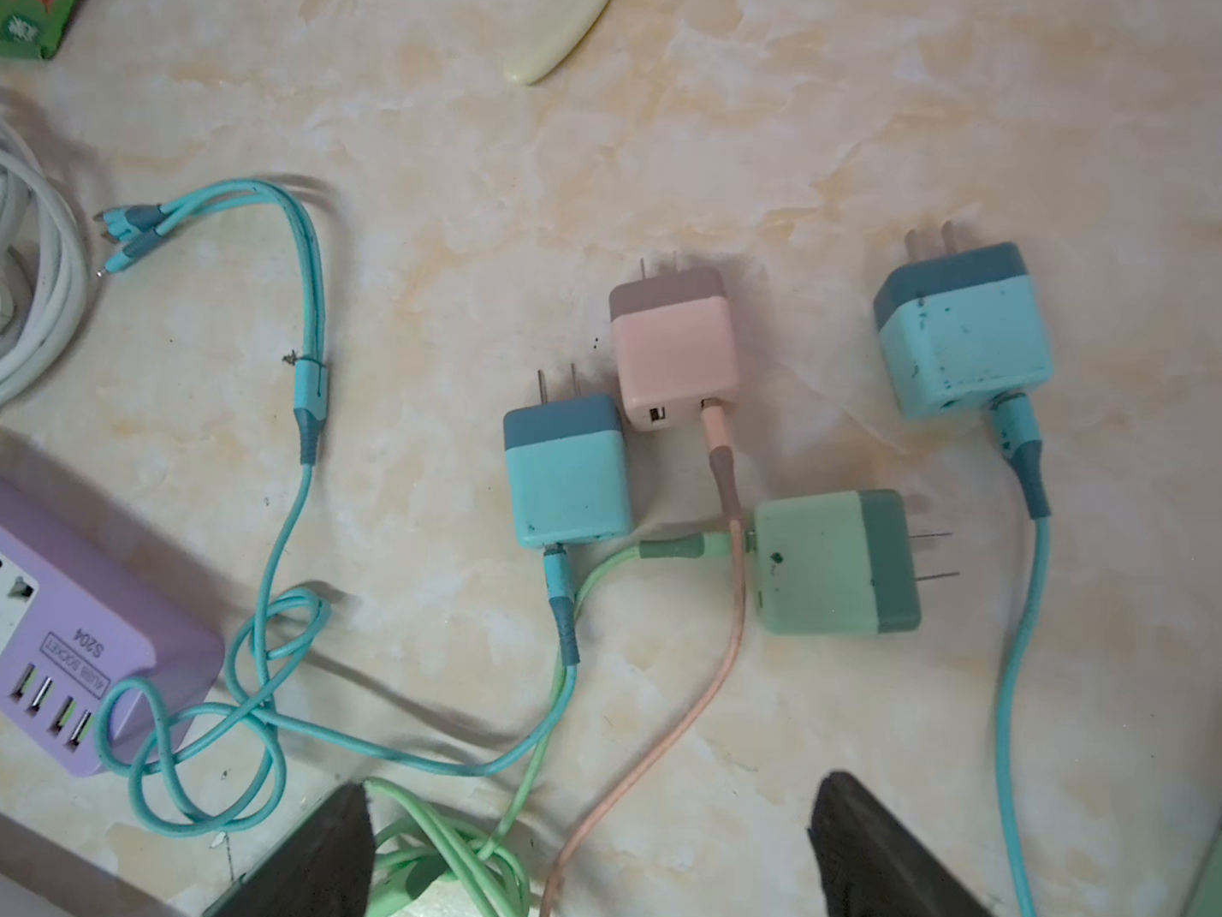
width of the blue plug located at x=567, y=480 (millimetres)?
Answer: 41 millimetres
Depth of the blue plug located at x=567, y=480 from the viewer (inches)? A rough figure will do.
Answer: 8 inches
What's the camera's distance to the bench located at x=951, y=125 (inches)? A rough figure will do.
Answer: 9 inches
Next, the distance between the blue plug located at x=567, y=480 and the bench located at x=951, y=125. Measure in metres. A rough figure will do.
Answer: 0.20 metres
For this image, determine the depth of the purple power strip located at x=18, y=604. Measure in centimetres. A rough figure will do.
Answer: 22 centimetres
